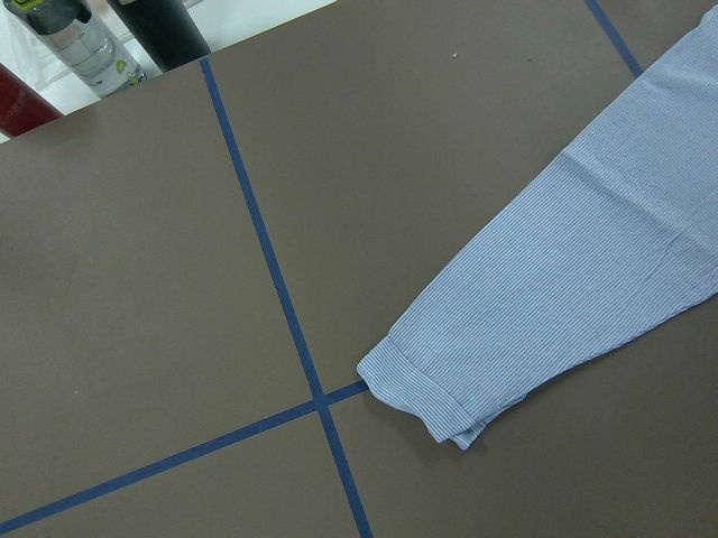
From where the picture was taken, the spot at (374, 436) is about 17.9 in away.
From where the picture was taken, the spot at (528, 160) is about 19.8 in away.
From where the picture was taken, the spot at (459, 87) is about 21.0 in away.
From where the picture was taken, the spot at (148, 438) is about 18.9 in away.
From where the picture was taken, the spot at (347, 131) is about 21.1 in away.
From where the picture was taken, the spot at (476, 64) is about 21.1 in away.
